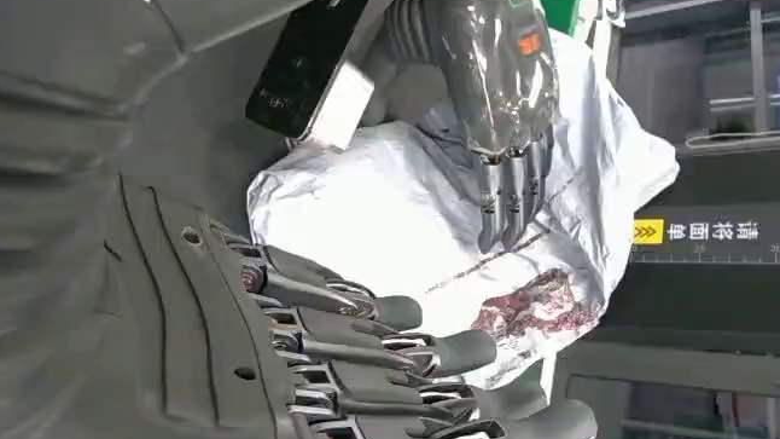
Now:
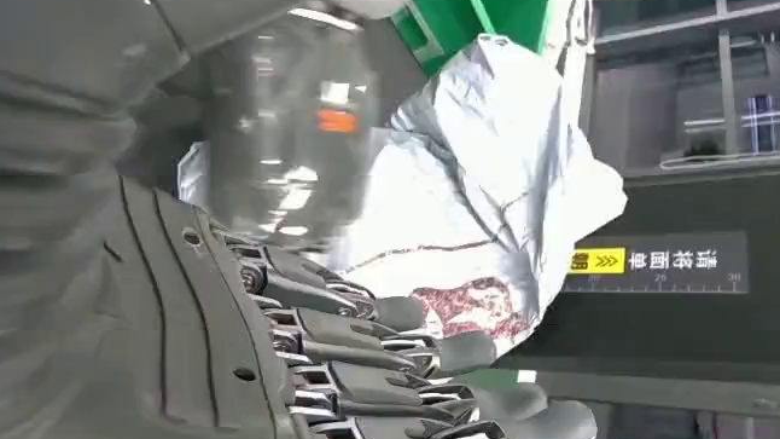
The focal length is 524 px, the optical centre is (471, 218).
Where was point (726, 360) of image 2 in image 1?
[767, 330]
